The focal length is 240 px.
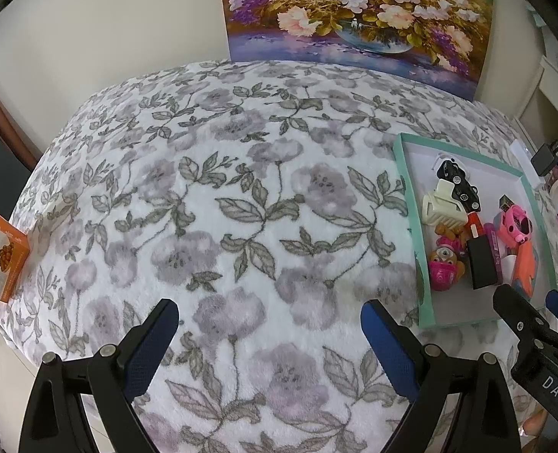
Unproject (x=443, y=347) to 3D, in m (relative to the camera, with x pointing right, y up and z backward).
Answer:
(0.167, -0.117, -0.167)

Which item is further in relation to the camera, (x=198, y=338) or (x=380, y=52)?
(x=380, y=52)

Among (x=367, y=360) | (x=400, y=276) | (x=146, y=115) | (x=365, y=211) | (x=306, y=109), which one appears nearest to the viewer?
(x=367, y=360)

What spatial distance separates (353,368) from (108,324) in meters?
0.251

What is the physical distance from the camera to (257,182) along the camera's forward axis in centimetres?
26.2

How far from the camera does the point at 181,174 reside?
0.274 metres

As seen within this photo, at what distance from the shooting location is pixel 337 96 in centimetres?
34.0

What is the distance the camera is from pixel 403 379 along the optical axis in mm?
64

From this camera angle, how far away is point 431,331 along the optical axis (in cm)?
17.7

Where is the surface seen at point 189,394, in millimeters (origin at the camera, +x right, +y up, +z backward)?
(-80, -151, -160)

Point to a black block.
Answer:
(480, 259)

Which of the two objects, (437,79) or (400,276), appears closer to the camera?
(400,276)

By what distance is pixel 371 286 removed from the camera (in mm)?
203

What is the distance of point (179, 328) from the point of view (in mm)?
190

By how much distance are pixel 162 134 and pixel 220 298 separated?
0.275 m

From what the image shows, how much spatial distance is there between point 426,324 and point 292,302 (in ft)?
0.416

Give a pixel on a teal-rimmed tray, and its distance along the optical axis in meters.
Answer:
[424, 281], 0.178 meters

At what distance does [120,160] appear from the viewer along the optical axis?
0.299 m
